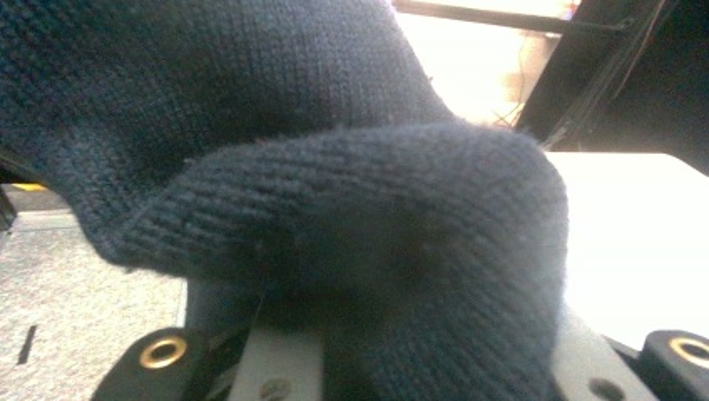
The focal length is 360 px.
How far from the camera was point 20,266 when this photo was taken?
1.002 m

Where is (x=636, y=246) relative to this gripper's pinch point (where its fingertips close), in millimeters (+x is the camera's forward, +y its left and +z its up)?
(322, -330, -48)

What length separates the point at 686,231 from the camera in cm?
48.0

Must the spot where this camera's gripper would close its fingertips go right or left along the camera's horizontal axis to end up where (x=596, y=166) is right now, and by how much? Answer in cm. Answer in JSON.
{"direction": "right", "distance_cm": 40.7}

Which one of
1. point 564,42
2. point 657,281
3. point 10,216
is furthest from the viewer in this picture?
point 564,42

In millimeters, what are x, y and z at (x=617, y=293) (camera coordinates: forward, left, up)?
(369, -269, -95)

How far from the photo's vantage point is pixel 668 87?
130.3 cm

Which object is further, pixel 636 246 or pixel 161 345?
pixel 636 246

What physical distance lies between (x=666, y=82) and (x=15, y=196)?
2.286m

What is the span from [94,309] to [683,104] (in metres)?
1.974

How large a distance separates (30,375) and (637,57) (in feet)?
6.790

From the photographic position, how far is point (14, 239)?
106.0 cm

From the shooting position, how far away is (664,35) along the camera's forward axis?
50.59 inches

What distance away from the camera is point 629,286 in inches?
14.92

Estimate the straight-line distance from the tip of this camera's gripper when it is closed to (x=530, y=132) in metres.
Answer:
1.756

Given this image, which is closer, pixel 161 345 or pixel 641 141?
pixel 161 345

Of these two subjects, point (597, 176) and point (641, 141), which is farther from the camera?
point (641, 141)

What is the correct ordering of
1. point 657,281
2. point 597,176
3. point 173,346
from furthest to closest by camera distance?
point 597,176 → point 657,281 → point 173,346

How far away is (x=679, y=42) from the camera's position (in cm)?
126.1

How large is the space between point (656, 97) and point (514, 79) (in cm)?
55.0

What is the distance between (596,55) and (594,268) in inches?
52.48

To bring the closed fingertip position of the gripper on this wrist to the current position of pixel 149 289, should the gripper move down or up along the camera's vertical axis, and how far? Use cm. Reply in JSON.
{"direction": "down", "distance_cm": 24.5}

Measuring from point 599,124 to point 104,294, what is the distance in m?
1.865

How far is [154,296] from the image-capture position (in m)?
1.002

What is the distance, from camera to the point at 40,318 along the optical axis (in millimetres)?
907

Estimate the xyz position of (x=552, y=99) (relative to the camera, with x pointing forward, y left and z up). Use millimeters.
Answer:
(1524, -834, 427)

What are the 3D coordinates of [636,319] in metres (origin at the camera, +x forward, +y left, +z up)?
(0.344, -0.269, -0.115)
